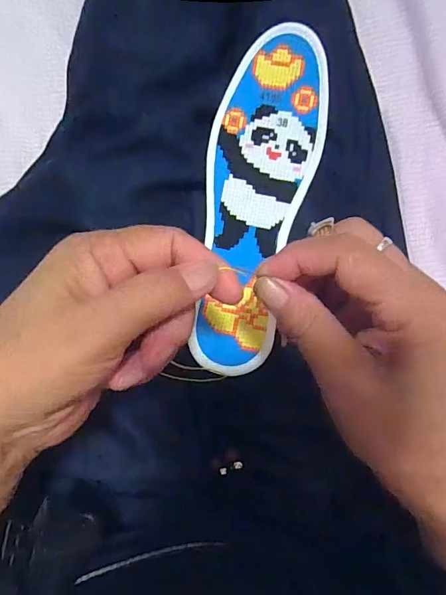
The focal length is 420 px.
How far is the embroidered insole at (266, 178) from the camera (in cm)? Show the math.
Endpoints: (297, 22), (208, 369)
Physical size ≈ 23.8 cm
Apparent size = √((297 - 208)² + (369 - 22)²) = 358 px
Distance = focal length · physical size / apparent size = 420 · 23.8 / 358 = 27.9 cm
